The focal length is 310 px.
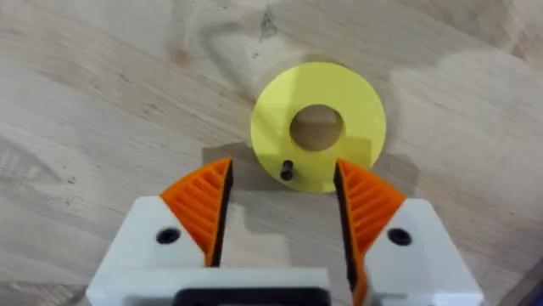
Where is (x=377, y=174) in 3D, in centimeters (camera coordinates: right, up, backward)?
(7.6, -2.0, -23.1)

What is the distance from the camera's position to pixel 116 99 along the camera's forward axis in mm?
222

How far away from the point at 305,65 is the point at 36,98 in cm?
19.6

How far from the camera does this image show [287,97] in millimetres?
200

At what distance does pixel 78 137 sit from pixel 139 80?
6.8 cm

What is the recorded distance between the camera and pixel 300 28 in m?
0.202

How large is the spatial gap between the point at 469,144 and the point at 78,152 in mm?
289

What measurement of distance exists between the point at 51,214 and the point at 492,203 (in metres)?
0.351

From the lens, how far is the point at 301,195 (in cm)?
24.0

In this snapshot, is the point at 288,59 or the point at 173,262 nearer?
the point at 173,262

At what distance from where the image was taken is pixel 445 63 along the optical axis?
8.05 inches

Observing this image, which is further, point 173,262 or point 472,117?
point 472,117

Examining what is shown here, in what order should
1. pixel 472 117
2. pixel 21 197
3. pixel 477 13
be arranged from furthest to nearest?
pixel 21 197
pixel 472 117
pixel 477 13

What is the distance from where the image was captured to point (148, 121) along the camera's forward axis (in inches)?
8.93

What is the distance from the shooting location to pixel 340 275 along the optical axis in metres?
0.261

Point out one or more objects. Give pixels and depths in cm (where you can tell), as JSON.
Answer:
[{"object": "yellow ring", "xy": [318, 126]}, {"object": "small dark screw", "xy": [287, 170], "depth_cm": 20.4}]

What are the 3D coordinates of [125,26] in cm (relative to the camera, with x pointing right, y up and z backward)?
(-10.0, 8.1, -20.7)

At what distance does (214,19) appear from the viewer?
203mm
